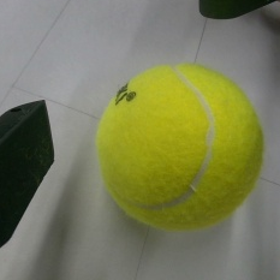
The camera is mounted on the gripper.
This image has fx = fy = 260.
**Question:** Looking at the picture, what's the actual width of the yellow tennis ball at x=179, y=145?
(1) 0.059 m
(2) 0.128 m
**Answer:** (1)

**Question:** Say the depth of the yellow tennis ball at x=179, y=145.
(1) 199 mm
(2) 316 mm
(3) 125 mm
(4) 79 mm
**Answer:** (4)

